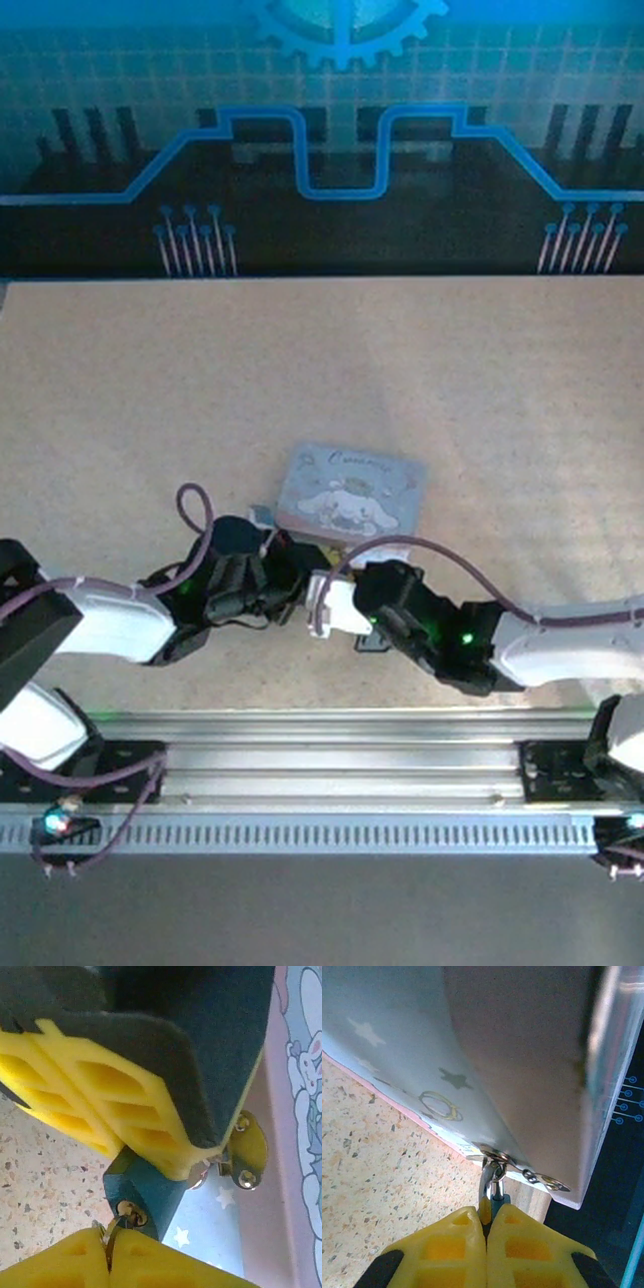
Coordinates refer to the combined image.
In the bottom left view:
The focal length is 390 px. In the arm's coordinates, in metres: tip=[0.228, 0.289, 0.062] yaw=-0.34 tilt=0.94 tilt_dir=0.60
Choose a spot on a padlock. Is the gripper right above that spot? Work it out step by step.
Padlock: pixel (145, 1183)
Going straight down, the gripper lands at: (14, 1238)
Error right in the picture ≈ 0.003 m
Error up in the picture ≈ 0.016 m
Picture right, in the arm's axes = (cos(yaw), sin(yaw)) = (cos(-0.34), sin(-0.34)) = (0.943, -0.333)
Picture up, in the arm's axes = (-sin(yaw), cos(yaw)) = (0.333, 0.943)
Move = error right · picture right + error up · picture up = 0.003 · (0.943, -0.333) + 0.016 · (0.333, 0.943) = (0.008, 0.014) m
Target = tip + move = (0.228, 0.289) + (0.008, 0.014) = (0.236, 0.303) m
Distance to move = √(0.008² + 0.014²) = 0.016 m
Lined up (within 0.02 m)? 0.016 < 0.02, so yes
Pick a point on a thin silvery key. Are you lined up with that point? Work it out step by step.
Thin silvery key: pixel (111, 1231)
Going straight down, the gripper lands at: (14, 1238)
Error right in the picture ≈ -0.004 m
Error up in the picture ≈ 0.005 m
Picture right, in the arm's axes = (cos(yaw), sin(yaw)) = (cos(-0.34), sin(-0.34)) = (0.943, -0.333)
Picture up, in the arm's axes = (-sin(yaw), cos(yaw)) = (0.333, 0.943)
Move = error right · picture right + error up · picture up = -0.004 · (0.943, -0.333) + 0.005 · (0.333, 0.943) = (-0.002, 0.006) m
Target = tip + move = (0.228, 0.289) + (-0.002, 0.006) = (0.226, 0.295) m
Distance to move = √((-0.002)² + 0.006²) = 0.006 m
Lined up (within 0.02 m)? 0.006 < 0.02, so yes
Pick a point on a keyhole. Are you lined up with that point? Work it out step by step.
Keyhole: pixel (130, 1212)
Going straight down, the gripper lands at: (14, 1238)
Error right in the picture ≈ 0.003 m
Error up in the picture ≈ 0.009 m
Picture right, in the arm's axes = (cos(yaw), sin(yaw)) = (cos(-0.34), sin(-0.34)) = (0.943, -0.333)
Picture up, in the arm's axes = (-sin(yaw), cos(yaw)) = (0.333, 0.943)
Move = error right · picture right + error up · picture up = 0.003 · (0.943, -0.333) + 0.009 · (0.333, 0.943) = (0.006, 0.007) m
Target = tip + move = (0.228, 0.289) + (0.006, 0.007) = (0.234, 0.296) m
Distance to move = √(0.006² + 0.007²) = 0.009 m
Lined up (within 0.02 m)? 0.009 < 0.02, so yes
